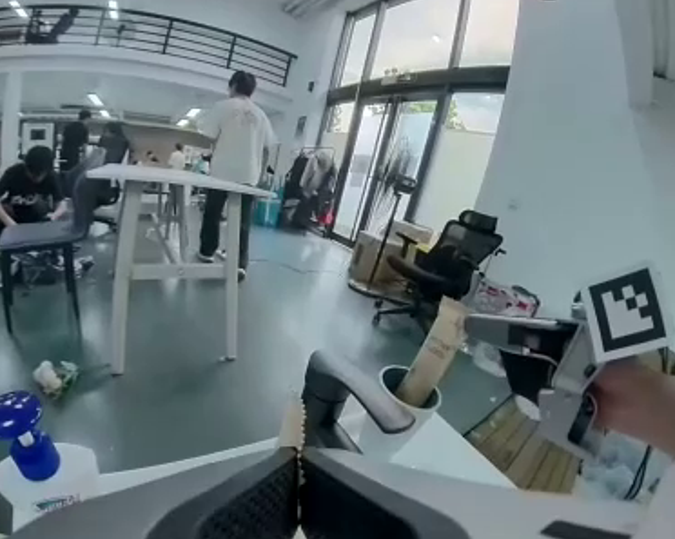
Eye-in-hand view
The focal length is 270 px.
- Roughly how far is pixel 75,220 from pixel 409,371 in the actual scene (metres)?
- 1.45 meters
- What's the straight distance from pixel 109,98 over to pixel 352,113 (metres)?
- 4.71 meters
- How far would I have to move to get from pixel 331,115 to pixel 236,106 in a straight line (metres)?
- 3.43 meters
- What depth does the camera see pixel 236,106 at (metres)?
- 1.79 meters
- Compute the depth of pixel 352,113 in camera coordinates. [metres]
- 4.27 meters
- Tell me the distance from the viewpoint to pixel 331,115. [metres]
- 4.76 meters
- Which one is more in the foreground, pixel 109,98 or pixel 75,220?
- pixel 75,220
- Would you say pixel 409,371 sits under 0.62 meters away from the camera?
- yes
